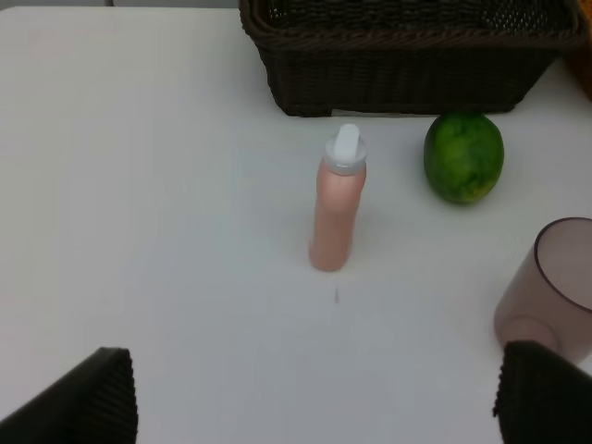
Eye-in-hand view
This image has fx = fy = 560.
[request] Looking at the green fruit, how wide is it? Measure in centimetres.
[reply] 6.2 cm
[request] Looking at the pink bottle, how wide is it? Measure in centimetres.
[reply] 2.9 cm
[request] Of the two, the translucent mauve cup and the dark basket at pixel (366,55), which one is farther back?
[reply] the dark basket
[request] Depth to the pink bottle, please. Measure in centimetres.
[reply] 35.0 cm
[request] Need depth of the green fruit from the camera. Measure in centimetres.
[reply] 44.4 cm
